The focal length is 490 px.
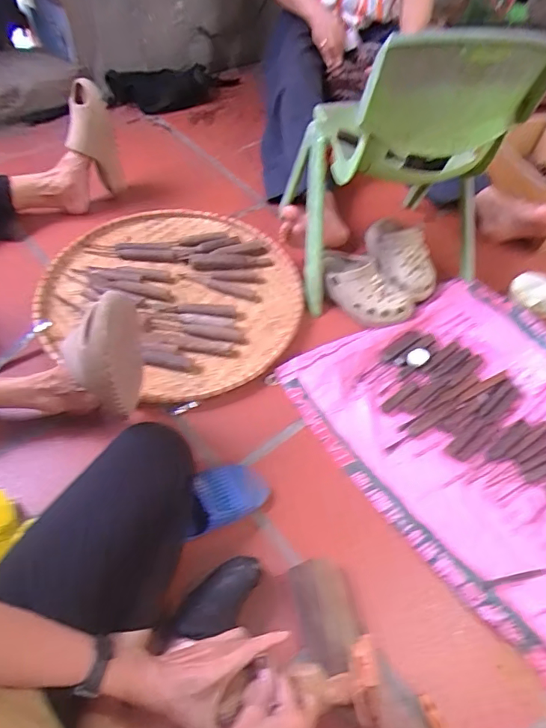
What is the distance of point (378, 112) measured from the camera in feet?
2.50

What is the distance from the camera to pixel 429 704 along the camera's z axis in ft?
2.02

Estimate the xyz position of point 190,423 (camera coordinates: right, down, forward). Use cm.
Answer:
(-14.0, 10.1, 83.1)

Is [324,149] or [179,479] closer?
[179,479]

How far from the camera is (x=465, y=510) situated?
77.8 centimetres

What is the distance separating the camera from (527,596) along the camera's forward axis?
701 mm

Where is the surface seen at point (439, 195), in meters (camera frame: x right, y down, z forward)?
(0.405, -0.411, 1.191)

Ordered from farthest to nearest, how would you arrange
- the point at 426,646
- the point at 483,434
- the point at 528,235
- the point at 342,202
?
1. the point at 342,202
2. the point at 528,235
3. the point at 483,434
4. the point at 426,646

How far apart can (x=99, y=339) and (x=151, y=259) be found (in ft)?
1.58

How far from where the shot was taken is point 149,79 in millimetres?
1324

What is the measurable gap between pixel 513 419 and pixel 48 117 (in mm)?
1337

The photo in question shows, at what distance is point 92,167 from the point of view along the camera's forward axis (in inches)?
41.60

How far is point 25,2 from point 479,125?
3.784 ft

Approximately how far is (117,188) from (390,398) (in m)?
0.76

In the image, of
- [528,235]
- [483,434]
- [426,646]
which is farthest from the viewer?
[528,235]

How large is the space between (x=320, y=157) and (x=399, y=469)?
61.0cm

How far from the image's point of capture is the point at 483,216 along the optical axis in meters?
1.21

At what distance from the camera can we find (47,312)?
36.14 inches

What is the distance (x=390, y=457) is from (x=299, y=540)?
7.93 inches

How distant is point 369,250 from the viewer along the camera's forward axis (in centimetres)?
106.5

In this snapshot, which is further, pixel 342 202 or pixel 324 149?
pixel 342 202

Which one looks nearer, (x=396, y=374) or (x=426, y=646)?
(x=426, y=646)

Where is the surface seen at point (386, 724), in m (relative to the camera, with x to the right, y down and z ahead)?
(0.142, 0.453, 0.614)
